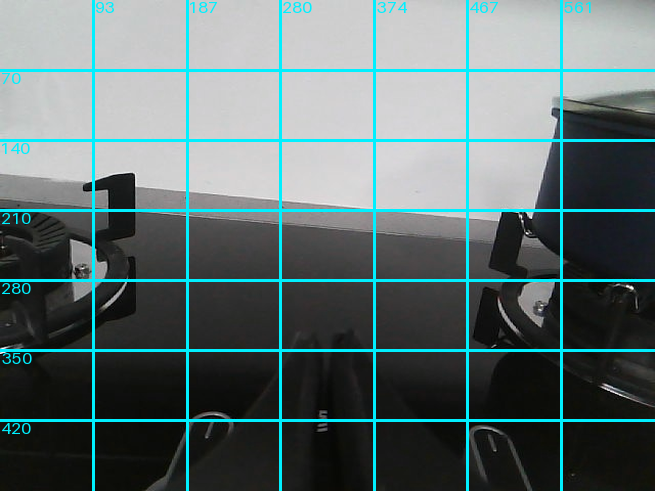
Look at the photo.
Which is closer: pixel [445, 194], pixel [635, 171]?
pixel [635, 171]

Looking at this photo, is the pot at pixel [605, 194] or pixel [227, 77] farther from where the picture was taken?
pixel [227, 77]

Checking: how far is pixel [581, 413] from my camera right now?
10.5 in

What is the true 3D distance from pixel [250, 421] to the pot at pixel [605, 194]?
10.5 in

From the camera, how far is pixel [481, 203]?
23.4 in

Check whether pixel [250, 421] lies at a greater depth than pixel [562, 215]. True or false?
false

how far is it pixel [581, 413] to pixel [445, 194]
13.7 in

